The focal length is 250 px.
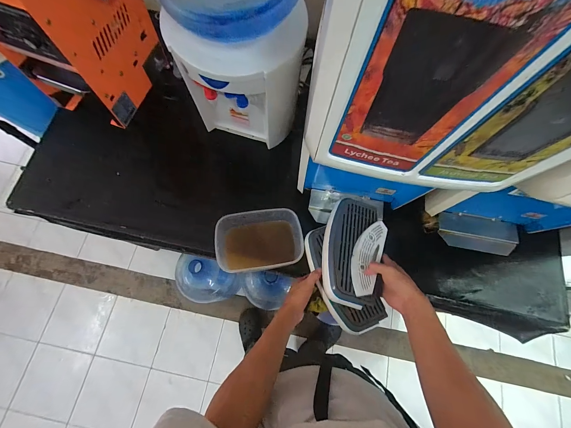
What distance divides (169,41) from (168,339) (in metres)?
1.377

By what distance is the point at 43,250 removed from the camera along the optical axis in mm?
1409

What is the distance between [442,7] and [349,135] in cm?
14.3

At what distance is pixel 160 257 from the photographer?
1.436m

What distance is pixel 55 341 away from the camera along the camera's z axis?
1.322 meters

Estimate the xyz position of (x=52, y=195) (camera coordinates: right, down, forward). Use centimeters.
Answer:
(-64.5, -5.3, 70.0)

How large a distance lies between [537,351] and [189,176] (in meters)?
1.978

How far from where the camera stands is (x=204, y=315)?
54.41 inches

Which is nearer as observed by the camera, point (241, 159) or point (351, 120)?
point (351, 120)

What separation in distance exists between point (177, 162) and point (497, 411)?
3.190 feet

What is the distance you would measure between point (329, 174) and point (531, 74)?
51.2cm

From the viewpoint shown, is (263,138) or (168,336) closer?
(263,138)

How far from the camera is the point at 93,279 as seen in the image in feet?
4.651

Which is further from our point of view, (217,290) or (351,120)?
(217,290)

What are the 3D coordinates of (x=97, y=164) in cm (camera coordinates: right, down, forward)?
(-55.0, -14.5, 73.8)

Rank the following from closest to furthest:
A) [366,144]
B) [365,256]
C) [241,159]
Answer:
[366,144] < [365,256] < [241,159]

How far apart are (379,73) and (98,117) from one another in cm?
80.6

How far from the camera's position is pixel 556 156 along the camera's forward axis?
0.272 m

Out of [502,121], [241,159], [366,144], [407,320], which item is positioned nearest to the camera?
[502,121]

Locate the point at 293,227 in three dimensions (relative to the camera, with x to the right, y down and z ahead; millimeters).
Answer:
(22, 36, 668)

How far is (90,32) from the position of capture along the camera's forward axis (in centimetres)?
51.2

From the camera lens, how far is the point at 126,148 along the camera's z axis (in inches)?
29.88

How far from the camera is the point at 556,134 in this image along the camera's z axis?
0.241 meters
